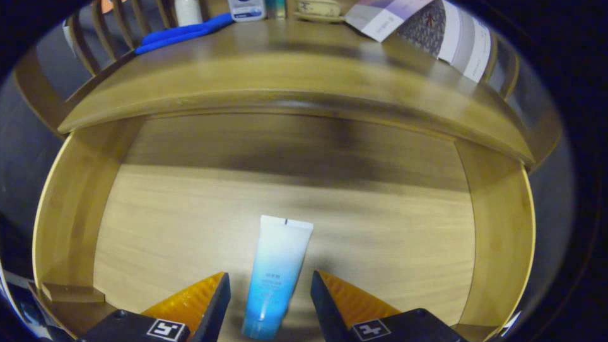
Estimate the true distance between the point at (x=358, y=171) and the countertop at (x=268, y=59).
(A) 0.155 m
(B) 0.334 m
A

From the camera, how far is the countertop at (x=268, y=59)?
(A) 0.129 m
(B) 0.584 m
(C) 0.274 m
A

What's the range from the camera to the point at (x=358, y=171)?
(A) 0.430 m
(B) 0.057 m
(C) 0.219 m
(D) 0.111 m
C

